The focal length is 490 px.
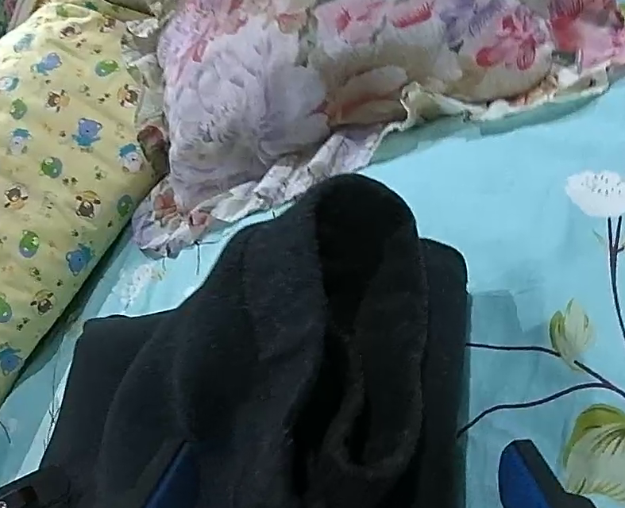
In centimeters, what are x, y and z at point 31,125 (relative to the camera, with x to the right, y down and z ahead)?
(-31.7, -15.4, 47.4)

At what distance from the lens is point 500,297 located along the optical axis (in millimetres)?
180

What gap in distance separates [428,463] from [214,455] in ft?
0.230

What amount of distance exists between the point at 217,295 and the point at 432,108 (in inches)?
7.70

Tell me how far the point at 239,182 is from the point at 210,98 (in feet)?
0.261

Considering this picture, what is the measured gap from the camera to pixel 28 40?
51.0 centimetres

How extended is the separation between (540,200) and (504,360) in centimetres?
7.9

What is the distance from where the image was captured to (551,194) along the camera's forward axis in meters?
0.196

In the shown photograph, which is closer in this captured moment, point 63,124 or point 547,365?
point 547,365

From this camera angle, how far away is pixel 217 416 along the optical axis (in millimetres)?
148

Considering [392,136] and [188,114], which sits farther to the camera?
[188,114]

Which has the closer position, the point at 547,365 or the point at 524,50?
the point at 547,365

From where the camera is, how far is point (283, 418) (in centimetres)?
11.1

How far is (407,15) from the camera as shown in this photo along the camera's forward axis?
0.277m

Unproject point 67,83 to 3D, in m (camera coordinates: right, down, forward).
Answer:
(-0.283, -0.204, 0.493)

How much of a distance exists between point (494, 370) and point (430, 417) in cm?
4.7

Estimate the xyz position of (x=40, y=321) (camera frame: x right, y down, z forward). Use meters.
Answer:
(-0.296, 0.064, 0.467)

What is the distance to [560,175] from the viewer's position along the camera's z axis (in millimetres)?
200

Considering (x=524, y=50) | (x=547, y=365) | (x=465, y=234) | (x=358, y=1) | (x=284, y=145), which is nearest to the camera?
(x=547, y=365)

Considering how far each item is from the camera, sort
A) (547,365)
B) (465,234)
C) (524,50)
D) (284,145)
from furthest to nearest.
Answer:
(284,145) > (524,50) > (465,234) > (547,365)

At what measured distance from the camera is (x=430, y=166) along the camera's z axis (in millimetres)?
267

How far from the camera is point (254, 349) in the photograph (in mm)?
140

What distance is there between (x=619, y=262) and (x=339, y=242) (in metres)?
0.105
